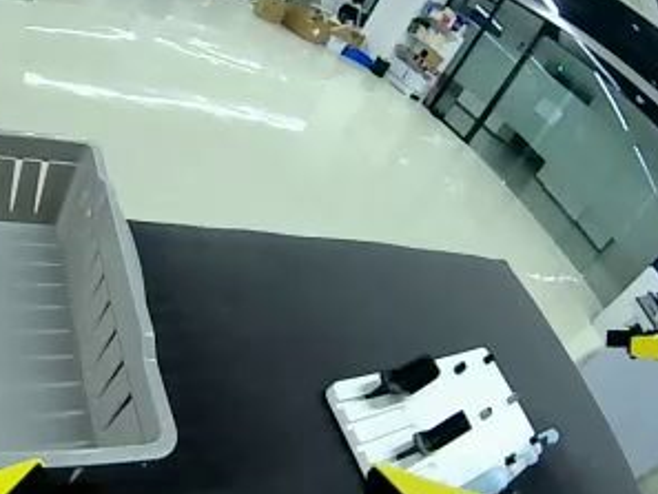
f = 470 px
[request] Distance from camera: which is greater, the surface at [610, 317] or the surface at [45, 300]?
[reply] The surface at [610, 317].
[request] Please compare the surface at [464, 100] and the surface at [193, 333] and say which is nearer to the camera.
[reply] The surface at [193, 333].
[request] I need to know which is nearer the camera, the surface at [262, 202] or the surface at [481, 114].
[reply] The surface at [262, 202].
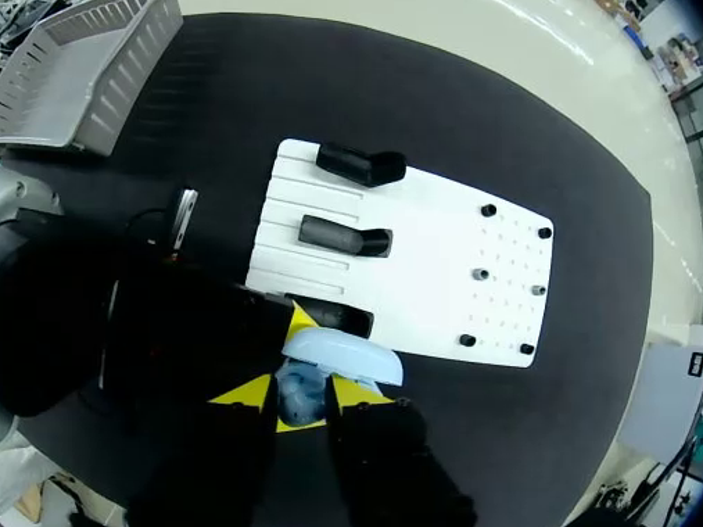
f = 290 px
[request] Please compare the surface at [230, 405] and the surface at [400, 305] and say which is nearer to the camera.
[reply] The surface at [230, 405].
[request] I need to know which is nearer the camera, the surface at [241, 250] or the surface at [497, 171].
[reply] The surface at [241, 250].
